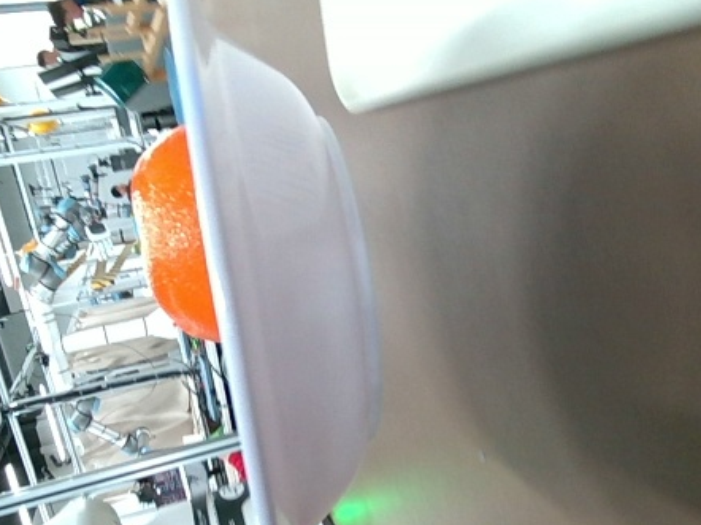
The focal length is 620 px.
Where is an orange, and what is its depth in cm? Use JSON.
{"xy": [165, 210], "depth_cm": 17.1}
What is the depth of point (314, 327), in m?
0.135
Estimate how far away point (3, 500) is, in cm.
143.7
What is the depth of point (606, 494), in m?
0.263
